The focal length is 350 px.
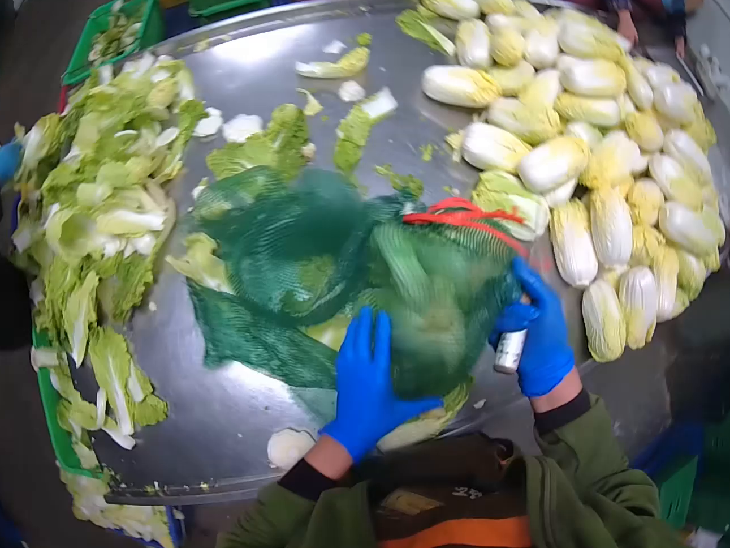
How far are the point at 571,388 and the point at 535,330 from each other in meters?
0.084

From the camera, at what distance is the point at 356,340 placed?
0.457m

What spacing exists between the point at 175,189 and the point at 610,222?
3.069 ft

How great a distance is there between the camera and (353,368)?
44.6cm

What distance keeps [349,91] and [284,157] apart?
228 mm

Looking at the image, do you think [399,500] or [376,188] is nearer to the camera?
[399,500]

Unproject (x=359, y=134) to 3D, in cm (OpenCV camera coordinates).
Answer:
(-1.6, -29.2, 69.0)

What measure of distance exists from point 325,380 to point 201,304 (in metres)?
0.265

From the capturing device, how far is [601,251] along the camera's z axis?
600 millimetres

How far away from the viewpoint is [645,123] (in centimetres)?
53.7

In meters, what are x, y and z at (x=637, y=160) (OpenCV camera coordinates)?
(0.645, -0.256, 0.600)

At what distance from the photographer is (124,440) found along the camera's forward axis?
0.540m

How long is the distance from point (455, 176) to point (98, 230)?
789 millimetres

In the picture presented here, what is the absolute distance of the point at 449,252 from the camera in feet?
1.426

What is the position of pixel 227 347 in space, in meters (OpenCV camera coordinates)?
(-0.239, 0.130, 0.560)

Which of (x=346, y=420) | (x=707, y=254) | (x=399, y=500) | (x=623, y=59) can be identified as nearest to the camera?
(x=399, y=500)

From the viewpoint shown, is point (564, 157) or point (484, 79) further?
point (484, 79)

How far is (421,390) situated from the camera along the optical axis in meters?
0.431

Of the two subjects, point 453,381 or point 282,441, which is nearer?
point 453,381

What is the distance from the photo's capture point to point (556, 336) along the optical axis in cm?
31.7

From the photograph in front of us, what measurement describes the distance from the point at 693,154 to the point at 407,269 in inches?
32.89

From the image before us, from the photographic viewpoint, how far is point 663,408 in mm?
1490

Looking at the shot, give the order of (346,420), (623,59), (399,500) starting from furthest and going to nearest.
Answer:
(623,59) > (346,420) > (399,500)
